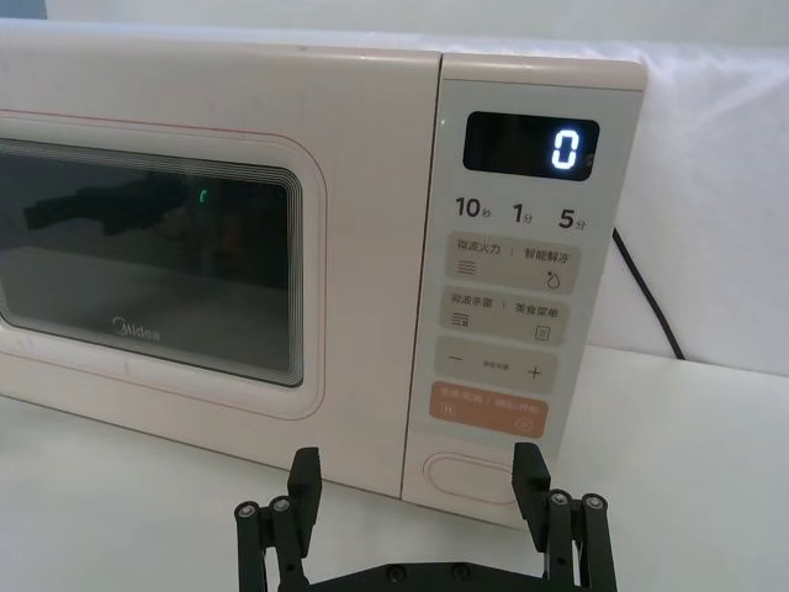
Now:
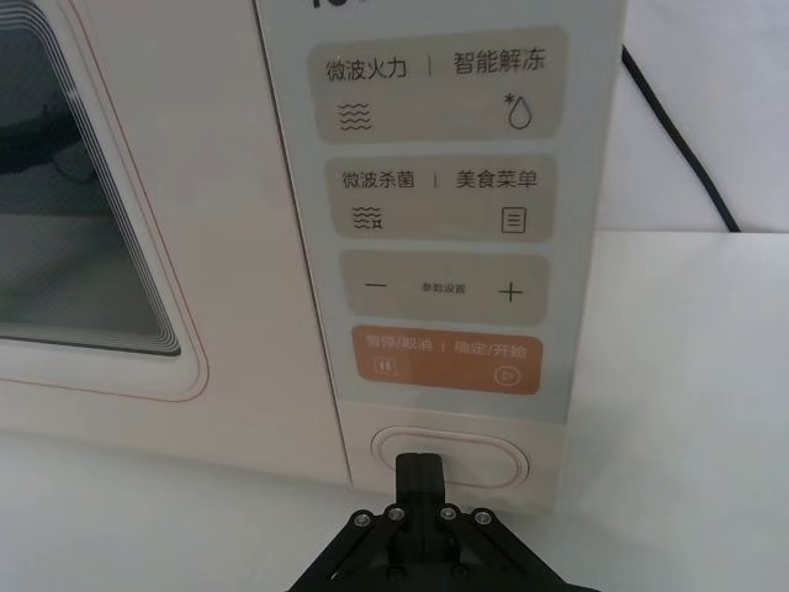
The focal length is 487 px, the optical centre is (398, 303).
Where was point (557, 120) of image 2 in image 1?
[572, 287]
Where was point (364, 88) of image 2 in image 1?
[475, 254]
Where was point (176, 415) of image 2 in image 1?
[282, 430]
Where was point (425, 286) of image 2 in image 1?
[485, 363]
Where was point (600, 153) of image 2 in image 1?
[592, 306]
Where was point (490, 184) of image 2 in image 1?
[532, 312]
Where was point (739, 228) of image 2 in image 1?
[683, 355]
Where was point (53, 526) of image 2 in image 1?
[168, 503]
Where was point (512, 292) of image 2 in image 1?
[535, 373]
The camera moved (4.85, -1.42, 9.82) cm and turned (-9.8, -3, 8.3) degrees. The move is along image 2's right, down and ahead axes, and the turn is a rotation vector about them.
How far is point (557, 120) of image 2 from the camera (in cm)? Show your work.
Match in image 1: (572, 287)
Lens distortion: small
Without the rotation = (572, 287) rotated by (9.8, 3, -8.3) degrees = (596, 173)
Parallax in y = 173 − 120 = 53 px
Pixels from centre = 173 − 303 = -130 px
Depth = (focal length × move down − pixels from centre × move ahead) / parallax = (487 × (-1.42) − (-130) × 9.82) / 53 = (-691.54 − (-1276.6)) / 53 = 585.06 / 53 = 11.0 cm
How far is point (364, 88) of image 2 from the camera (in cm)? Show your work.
Match in image 1: (475, 254)
Lens distortion: small
Without the rotation = (475, 254) rotated by (9.8, 3, -8.3) degrees = (490, 154)
Parallax in x = 490 − 364 = 126 px
Pixels from centre = 490 − 398 = 92 px
Depth = (focal length × move right − pixels from centre × move ahead) / parallax = (487 × 4.85 − 92 × 9.82) / 126 = (2361.95 − 903.44) / 126 = 1458.51 / 126 = 11.6 cm
